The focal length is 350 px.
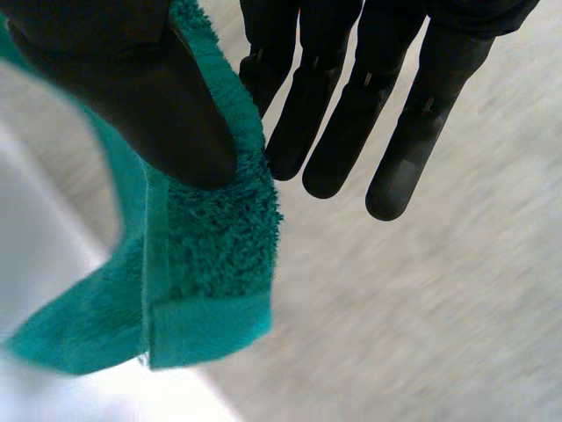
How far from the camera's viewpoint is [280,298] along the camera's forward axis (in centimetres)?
54.2

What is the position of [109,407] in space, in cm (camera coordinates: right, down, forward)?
(-17.8, 21.1, 36.2)

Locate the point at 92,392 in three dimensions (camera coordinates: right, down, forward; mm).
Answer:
(-194, 193, 359)

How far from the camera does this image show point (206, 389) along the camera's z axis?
52.6cm

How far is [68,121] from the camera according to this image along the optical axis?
0.480 metres

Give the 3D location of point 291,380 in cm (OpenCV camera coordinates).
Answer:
(2.3, 27.8, 55.7)

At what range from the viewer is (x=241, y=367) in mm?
542

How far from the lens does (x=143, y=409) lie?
0.397 m

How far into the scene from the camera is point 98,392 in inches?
14.39

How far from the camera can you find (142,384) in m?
0.424

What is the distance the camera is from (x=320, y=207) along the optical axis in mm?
522

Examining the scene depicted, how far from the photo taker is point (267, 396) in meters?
0.555
